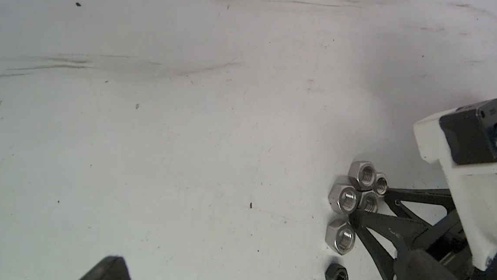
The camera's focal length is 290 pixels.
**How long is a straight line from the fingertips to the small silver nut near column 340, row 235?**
7.8 in, roughly.

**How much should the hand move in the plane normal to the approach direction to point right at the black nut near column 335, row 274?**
The alignment correction needed for the black nut near column 335, row 274 in the end effector's frame is 2.8 in right and 6.1 in down.

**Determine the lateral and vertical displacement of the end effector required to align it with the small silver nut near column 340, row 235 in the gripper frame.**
The gripper should go 3.1 in right and 5.3 in down.

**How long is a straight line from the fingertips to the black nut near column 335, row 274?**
7.9 in, roughly.

